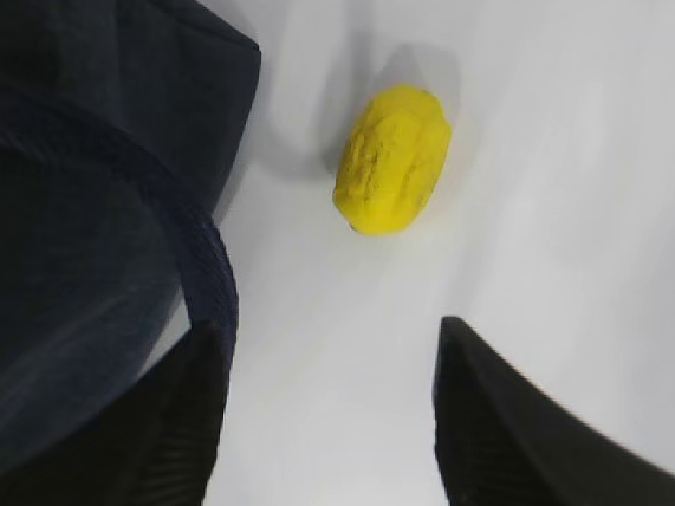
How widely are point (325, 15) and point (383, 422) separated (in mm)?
227

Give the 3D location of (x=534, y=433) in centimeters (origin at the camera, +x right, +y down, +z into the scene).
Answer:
(2.6, 2.4, 7.9)

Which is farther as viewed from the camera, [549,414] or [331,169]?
[331,169]

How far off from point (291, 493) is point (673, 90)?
0.957 ft

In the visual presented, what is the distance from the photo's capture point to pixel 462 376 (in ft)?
0.317

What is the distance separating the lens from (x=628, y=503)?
0.206 ft

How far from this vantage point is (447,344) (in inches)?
4.20

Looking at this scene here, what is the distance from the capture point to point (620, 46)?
29.3cm

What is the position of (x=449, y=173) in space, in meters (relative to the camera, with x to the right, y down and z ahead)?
(0.060, -0.043, 0.310)

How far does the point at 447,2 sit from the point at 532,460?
287 millimetres

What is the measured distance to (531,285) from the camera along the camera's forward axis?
303 millimetres

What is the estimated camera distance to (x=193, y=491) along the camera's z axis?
0.100 metres

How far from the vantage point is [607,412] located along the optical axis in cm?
29.8

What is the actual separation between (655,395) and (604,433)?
3.1 cm

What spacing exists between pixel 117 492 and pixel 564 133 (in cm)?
28.7

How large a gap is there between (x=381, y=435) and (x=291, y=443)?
0.052 m

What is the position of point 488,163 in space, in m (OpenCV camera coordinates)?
(0.080, -0.047, 0.306)

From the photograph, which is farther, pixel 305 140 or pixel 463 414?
pixel 305 140

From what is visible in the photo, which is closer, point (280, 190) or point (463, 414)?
point (463, 414)

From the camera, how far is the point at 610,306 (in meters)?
0.296

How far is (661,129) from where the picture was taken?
0.952 feet
